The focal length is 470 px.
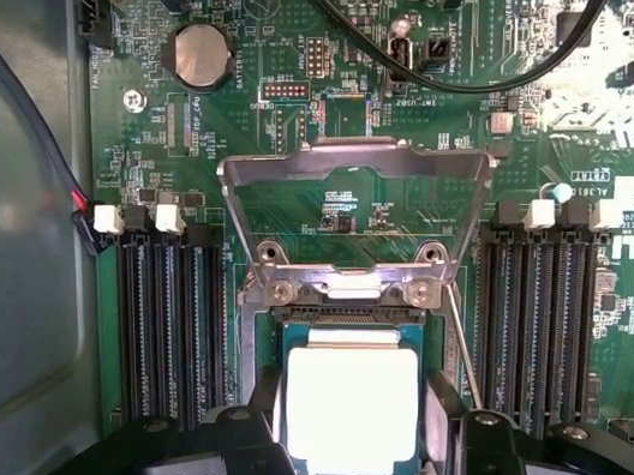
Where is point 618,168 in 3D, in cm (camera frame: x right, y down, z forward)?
(10.1, -2.3, 15.9)

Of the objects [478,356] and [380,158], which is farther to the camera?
[478,356]

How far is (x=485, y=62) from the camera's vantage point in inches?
6.24

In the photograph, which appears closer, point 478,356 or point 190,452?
point 190,452

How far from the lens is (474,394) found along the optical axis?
16.1 centimetres

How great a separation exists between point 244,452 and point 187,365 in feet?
0.281

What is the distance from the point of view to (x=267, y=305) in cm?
16.2

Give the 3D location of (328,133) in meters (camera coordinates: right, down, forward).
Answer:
(0.004, -0.035, 0.163)

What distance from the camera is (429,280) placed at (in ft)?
0.520

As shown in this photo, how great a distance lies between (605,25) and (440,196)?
0.251 ft

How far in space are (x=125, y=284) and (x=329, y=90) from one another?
98 mm

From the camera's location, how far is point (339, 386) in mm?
144

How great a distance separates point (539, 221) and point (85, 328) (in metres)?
0.155

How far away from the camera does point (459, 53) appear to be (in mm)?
159

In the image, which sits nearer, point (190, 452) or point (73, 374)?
point (190, 452)

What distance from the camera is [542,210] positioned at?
142 mm

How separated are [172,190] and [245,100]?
0.040 metres

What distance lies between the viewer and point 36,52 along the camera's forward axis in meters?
0.142

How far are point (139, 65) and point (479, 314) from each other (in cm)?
14.6

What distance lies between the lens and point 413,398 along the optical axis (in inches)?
5.65

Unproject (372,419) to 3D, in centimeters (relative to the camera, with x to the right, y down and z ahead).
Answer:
(1.7, 5.6, 14.3)
